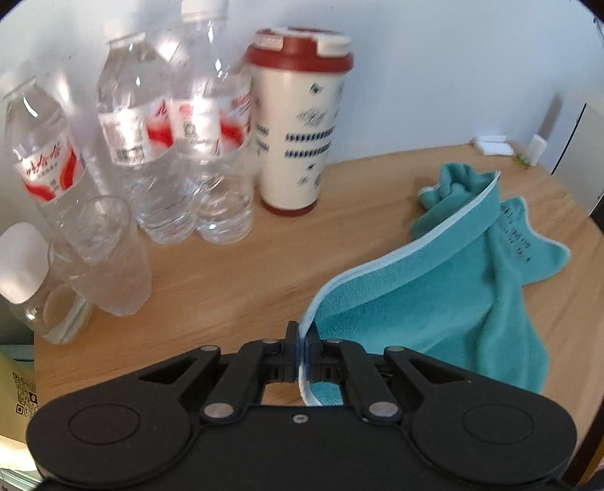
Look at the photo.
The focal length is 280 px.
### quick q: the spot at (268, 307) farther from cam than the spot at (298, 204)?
no

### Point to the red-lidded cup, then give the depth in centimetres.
(298, 132), 21 centimetres

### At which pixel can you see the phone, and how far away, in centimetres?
not in the image

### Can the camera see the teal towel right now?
yes

